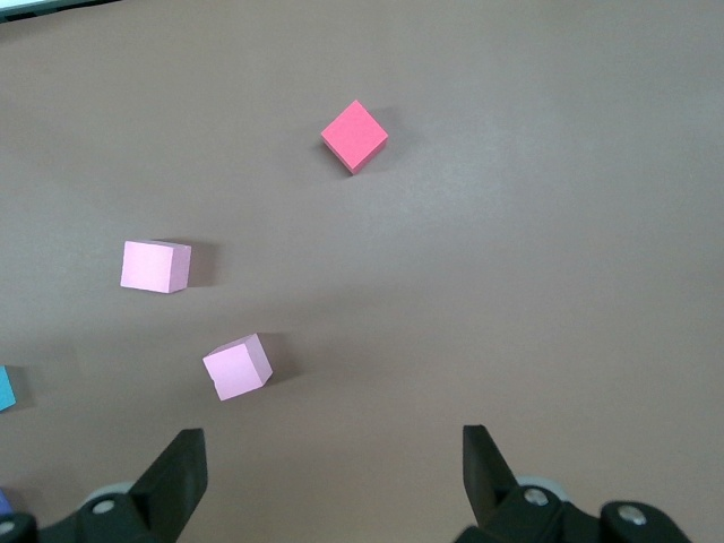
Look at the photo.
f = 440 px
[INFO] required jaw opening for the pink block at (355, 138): 0.063 m.
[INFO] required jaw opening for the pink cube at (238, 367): 0.073 m.
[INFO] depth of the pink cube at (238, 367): 0.541 m.
